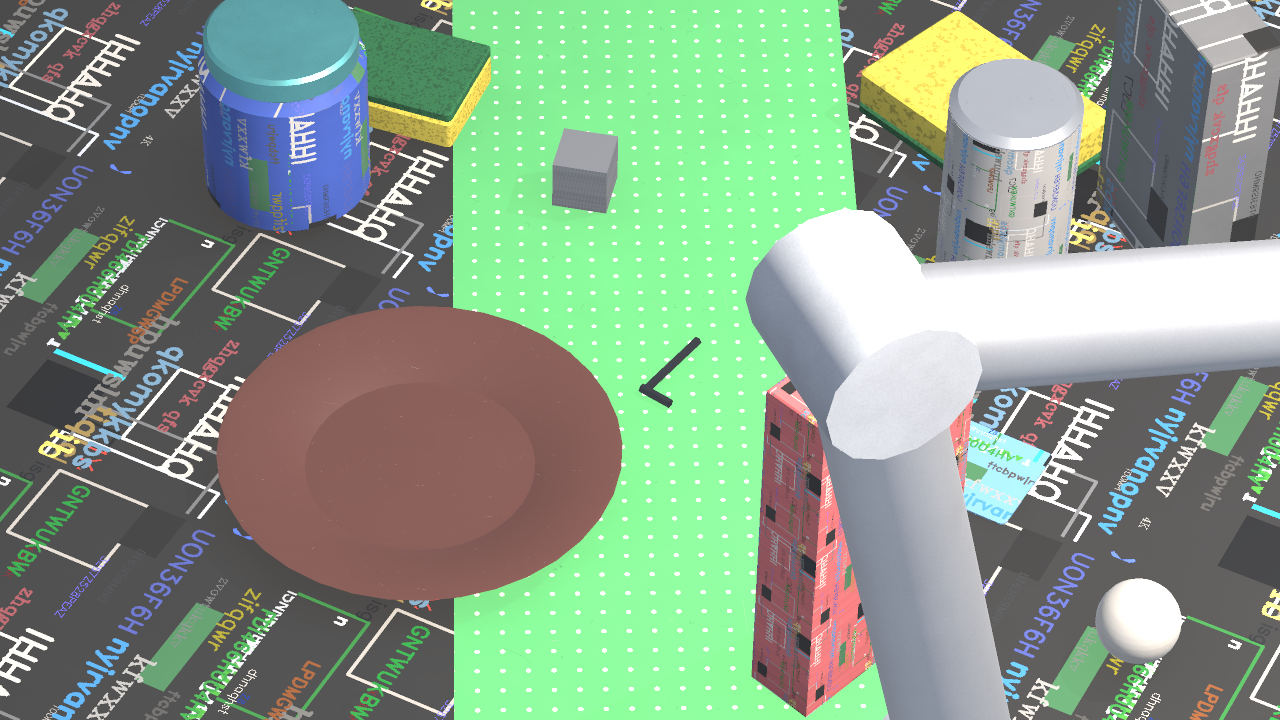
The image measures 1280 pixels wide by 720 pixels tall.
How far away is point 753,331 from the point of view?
2311 millimetres

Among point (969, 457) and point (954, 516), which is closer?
point (954, 516)

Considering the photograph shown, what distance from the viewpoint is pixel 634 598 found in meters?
2.19

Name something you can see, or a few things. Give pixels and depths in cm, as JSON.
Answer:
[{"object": "ball", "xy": [1138, 621], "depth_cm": 213.4}, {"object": "sponge", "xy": [421, 79], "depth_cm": 240.1}]

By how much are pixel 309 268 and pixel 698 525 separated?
26.1cm

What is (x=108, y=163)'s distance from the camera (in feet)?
7.84

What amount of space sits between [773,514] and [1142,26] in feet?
1.19

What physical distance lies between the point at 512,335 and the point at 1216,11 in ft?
1.24

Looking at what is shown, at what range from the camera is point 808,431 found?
79.02 inches

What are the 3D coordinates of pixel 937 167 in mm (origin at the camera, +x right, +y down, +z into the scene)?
(154, -100, 2398)

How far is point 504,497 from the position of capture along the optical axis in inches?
87.53

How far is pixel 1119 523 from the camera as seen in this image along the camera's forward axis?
2.23 meters

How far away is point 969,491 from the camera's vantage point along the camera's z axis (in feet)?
7.33

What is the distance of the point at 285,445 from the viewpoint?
7.346ft

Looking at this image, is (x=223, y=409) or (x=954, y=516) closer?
(x=954, y=516)

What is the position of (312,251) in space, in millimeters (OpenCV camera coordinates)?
(-166, -55, 2347)

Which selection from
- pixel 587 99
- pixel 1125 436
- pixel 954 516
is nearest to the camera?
pixel 954 516

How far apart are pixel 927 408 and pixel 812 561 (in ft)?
1.13
